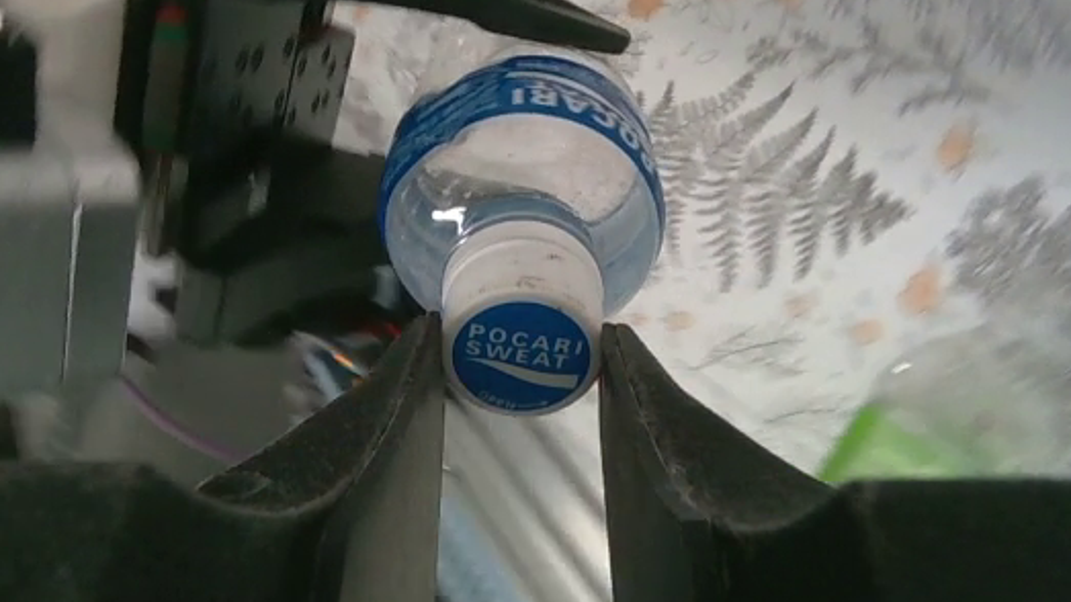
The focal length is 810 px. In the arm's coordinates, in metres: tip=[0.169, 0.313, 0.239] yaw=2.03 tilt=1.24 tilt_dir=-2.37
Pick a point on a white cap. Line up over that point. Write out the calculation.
White cap: at (521, 285)
Where the gripper would land: (918, 390)
Gap right in the image ≈ 0.011 m, ignoring height (the point only appears left of the landing spot because of the viewpoint)
Gap up in the image ≈ 0.006 m
Image right, in the arm's axes = (cos(yaw), sin(yaw)) = (cos(2.03), sin(2.03)) = (-0.443, 0.896)
Image up, in the arm's axes = (-sin(yaw), cos(yaw)) = (-0.896, -0.443)
Move = gap right · image right + gap up · image up = 0.011 · (-0.443, 0.896) + 0.006 · (-0.896, -0.443) = (-0.010, 0.007) m
Target = tip + move = (0.169, 0.313) + (-0.010, 0.007) = (0.159, 0.320) m
Length of the move = √((-0.010)² + 0.007²) = 0.012 m
Lined up already (within 0.02 m)? 0.012 < 0.02, so yes
